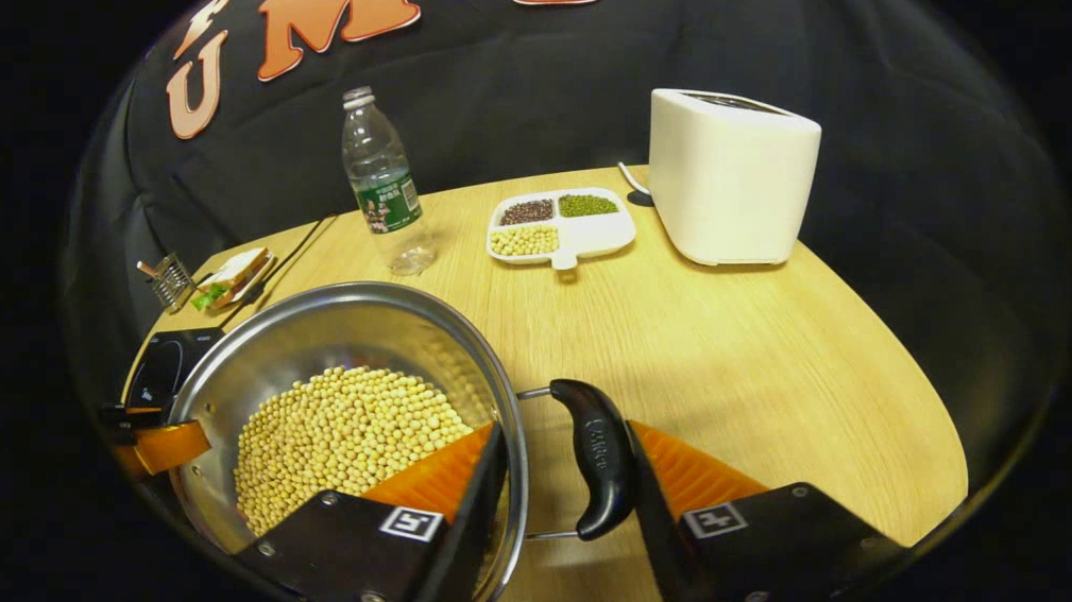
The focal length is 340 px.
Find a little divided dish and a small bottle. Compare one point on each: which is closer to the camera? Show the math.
Little divided dish: pixel (582, 234), depth ≈ 34.5 cm
Small bottle: pixel (374, 154), depth ≈ 26.3 cm
Comparison: 26.3 < 34.5
Closer to the camera: small bottle
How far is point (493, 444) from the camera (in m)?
0.12
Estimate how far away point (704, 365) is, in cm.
22.0
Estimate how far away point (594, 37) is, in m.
0.46
